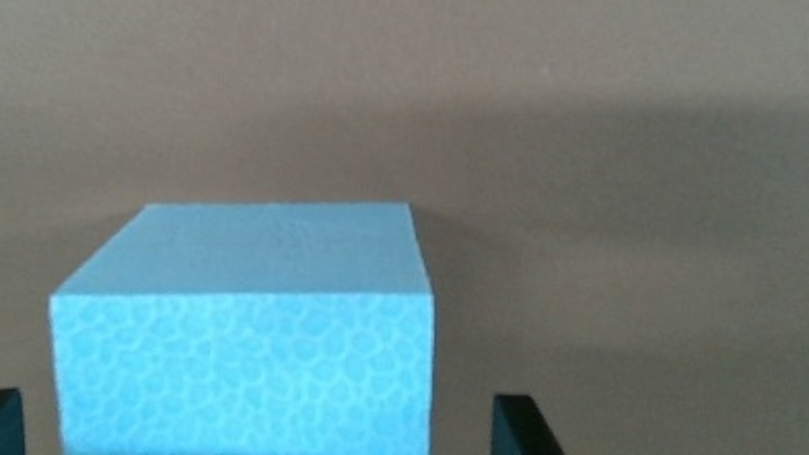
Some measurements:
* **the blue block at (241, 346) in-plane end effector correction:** 1 mm left / 30 mm up
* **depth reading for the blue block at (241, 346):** 123 mm
